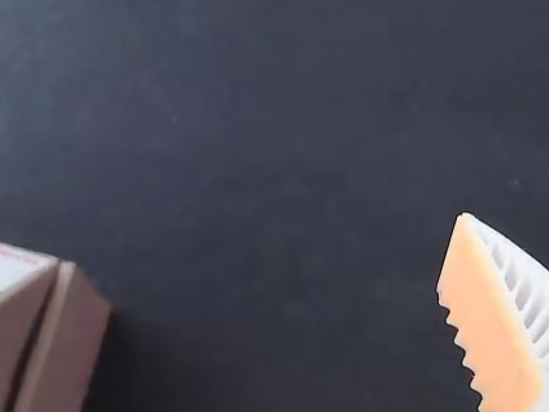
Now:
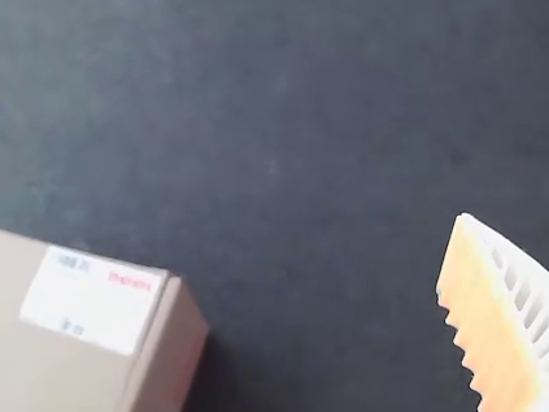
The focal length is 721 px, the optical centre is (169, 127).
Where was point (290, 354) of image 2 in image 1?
[198, 333]
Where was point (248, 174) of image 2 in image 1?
[147, 126]
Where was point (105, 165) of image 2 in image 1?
out of view
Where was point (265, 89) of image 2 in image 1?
[166, 28]
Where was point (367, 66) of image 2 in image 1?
[282, 5]
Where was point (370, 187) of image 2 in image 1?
[285, 142]
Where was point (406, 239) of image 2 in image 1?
[328, 203]
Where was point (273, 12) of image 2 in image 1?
out of view
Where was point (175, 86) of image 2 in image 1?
[67, 26]
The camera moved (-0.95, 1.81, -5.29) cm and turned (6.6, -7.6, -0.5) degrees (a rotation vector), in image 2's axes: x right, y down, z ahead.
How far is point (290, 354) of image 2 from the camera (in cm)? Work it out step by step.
Same point in image 1: (198, 333)
Lens distortion: too large to triangulate
Depth ≈ 41.0 cm
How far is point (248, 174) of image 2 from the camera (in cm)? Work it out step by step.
Same point in image 1: (147, 126)
Lens distortion: small
Without the rotation = (147, 126) rotated by (-6.6, 7.6, 0.5) degrees = (243, 210)
Disparity in y = 210 - 174 = 36 px
Pixels from centre = 210 - 127 = 83 px
Depth = (focal length · move down - pixels from centre · move ahead) / disparity = (721 · 1.81 - 83 · (-5.29)) / 36 = (1305.01 - (-439.07)) / 36 = 1744.08 / 36 = 48.4 cm
